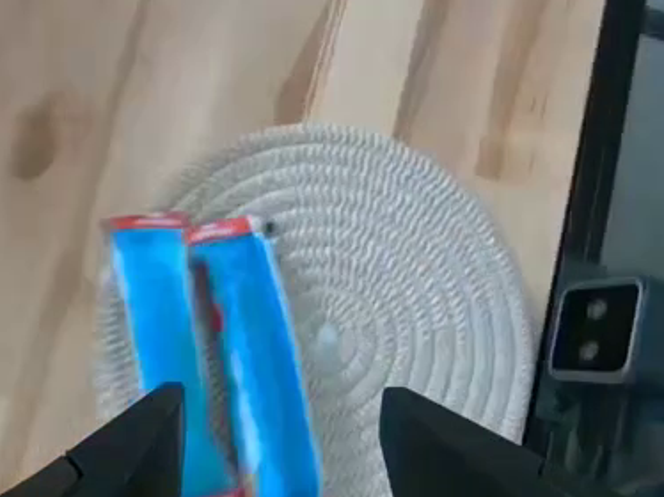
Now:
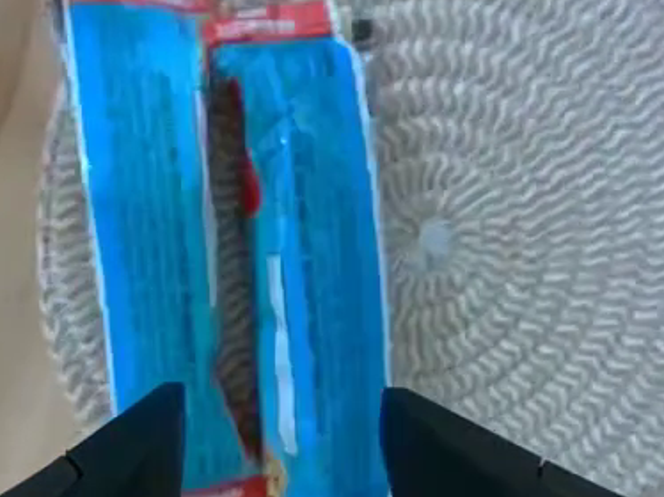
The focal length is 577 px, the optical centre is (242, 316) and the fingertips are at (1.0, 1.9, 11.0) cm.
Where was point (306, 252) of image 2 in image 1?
[251, 348]
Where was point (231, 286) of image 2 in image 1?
[212, 374]
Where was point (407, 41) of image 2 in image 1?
[295, 230]
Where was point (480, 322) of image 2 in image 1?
[363, 381]
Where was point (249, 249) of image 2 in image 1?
[219, 353]
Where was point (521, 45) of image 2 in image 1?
[357, 225]
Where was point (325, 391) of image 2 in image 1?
[273, 426]
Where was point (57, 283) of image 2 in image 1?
[108, 383]
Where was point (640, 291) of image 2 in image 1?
[454, 354]
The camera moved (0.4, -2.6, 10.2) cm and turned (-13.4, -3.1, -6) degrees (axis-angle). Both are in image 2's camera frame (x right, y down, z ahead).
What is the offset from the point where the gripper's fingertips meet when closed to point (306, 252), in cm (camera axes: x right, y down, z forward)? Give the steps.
In image 1: (251, 348)
Lens distortion: small, but the point shifts too little to triangulate reliably
Estimated depth ≈ 12.6 cm
Right of the camera = (x − centre x) × depth / focal length = (306 − 242) × 12.6 / 577 = 1.4 cm
Down from the camera = (y − centre y) × depth / focal length = (252 − 316) × 12.6 / 577 = -1.4 cm
Offset = (right, down, depth) − fingertips = (1.4, -1.4, 12.6) − (1.0, 1.9, 11.0) = (0.4, -3.3, 1.6) cm
Would closing now pinch that exact spot? no
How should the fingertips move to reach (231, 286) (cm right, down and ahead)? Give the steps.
In image 1: (212, 374)
Lens distortion: small
Without the rotation = (212, 374) rotated by (13.4, 3.1, 6) degrees = (244, 237)
Shift in y = 237 − 286 = -49 px
Pixels from centre = 237 − 316 = -79 px
Depth = (focal length × move down − pixels from centre × move ahead) / shift = (577 × (-2.6) − (-79) × 10.2) / (-49) = (-1500.2 − (-805.8)) / (-49) = -694.4 / (-49) = 14.2 cm
Right of the camera = (x − centre x) × depth / focal length = (231 − 242) × 14.2 / 577 = -0.3 cm
Down from the camera = (y − centre y) × depth / focal length = (286 − 316) × 14.2 / 577 = -0.7 cm
Offset = (right, down, depth) − fingertips = (-0.3, -0.7, 14.2) − (1.0, 1.9, 11.0) = (-1.3, -2.6, 3.2) cm
Would closing now pinch that exact spot? no
